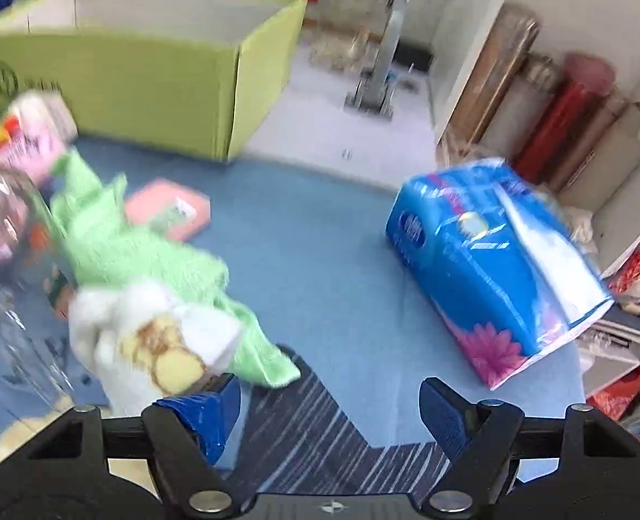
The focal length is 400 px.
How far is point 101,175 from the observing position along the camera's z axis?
0.910ft

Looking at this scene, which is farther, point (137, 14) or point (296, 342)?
point (137, 14)

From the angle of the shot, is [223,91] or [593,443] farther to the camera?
[223,91]

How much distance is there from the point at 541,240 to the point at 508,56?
356mm

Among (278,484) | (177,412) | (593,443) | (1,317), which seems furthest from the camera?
(278,484)

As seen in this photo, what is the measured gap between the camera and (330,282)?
25.8 centimetres

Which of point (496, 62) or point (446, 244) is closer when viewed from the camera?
point (446, 244)

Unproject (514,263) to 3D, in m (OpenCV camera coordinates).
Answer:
(0.112, 0.001, 0.219)

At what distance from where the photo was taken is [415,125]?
377 mm

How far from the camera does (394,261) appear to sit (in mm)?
279

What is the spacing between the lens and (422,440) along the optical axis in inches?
8.07

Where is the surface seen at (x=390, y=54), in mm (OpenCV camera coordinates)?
(59, -177, 318)

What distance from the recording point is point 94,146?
295 mm

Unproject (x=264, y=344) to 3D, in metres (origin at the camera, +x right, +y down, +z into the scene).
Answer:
(-0.027, 0.041, 0.198)

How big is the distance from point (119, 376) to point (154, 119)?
0.20 m

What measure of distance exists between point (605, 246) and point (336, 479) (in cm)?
53.4

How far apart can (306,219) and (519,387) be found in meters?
0.18

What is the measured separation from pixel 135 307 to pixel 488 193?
215 mm

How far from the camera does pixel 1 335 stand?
12.7 centimetres

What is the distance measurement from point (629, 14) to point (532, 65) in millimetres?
189

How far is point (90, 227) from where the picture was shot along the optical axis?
0.589 ft

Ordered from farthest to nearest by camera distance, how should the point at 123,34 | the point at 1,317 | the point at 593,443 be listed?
the point at 123,34, the point at 1,317, the point at 593,443

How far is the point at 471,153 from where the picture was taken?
54.4cm
